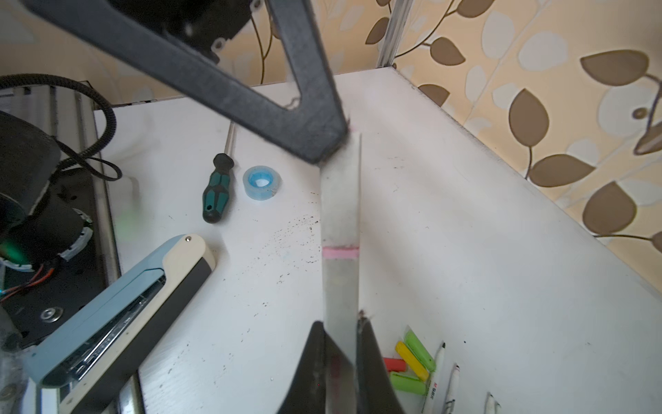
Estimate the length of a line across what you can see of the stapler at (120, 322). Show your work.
Real span: about 7.0 cm
Edge pixels: (98, 295), (147, 356)
Apparent span = sqrt((147 - 98)^2 + (356 - 295)^2) = 78 px
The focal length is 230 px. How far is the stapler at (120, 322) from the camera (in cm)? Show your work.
Distance from the camera = focal length * real span / apparent span = 230 * 7.0 / 78 = 20.6 cm
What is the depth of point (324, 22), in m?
0.576
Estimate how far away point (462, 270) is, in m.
0.353
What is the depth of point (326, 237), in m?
0.075
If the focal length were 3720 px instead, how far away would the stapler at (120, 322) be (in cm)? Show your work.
Distance from the camera = focal length * real span / apparent span = 3720 * 7.0 / 78 = 333.8 cm
